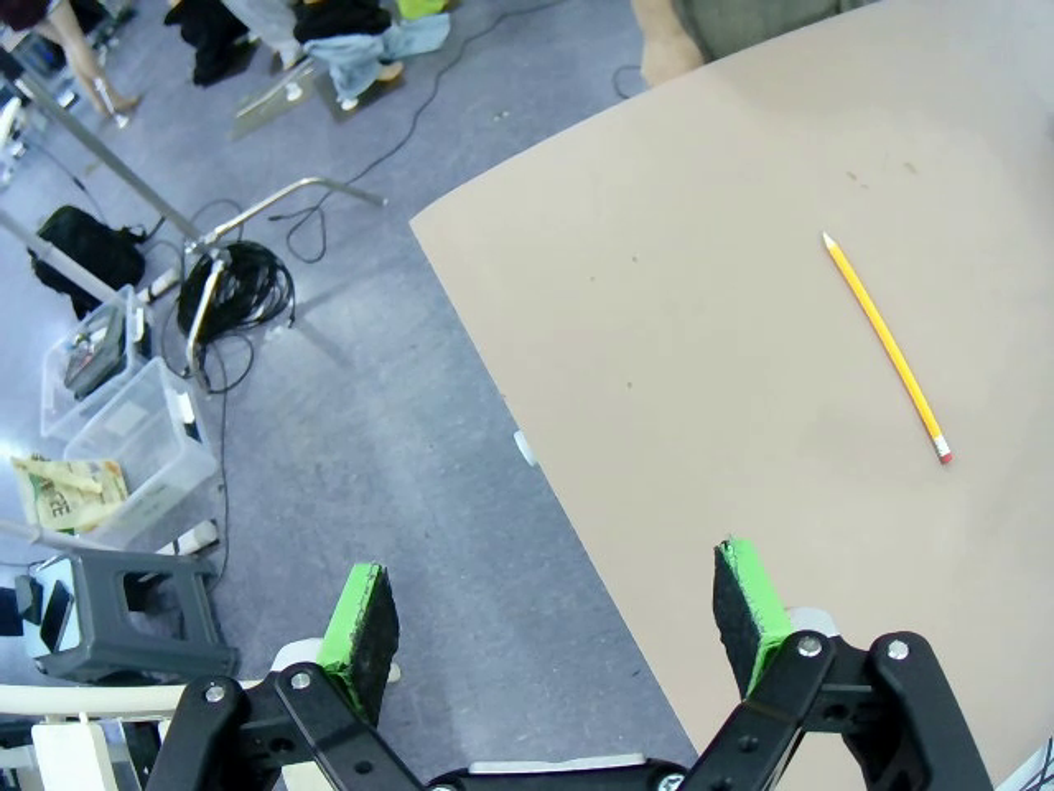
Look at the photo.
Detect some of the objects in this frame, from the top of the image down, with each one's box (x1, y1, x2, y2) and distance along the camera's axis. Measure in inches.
- black cloth: [165, 0, 249, 87]; 82.5 in
- light blue cloth: [303, 13, 451, 102]; 67.8 in
- metal tripod stand: [0, 49, 387, 372]; 60.6 in
- black backpack: [30, 206, 147, 318]; 67.4 in
- yellow pencil: [822, 232, 954, 465]; 12.2 in
- coiled black cable: [176, 241, 295, 348]; 66.1 in
- clear plastic bin: [41, 287, 152, 442]; 63.7 in
- clear plastic bin: [64, 359, 217, 547]; 62.1 in
- yellow plastic bag: [12, 458, 128, 534]; 51.9 in
- gray plastic stool: [25, 550, 239, 682]; 36.3 in

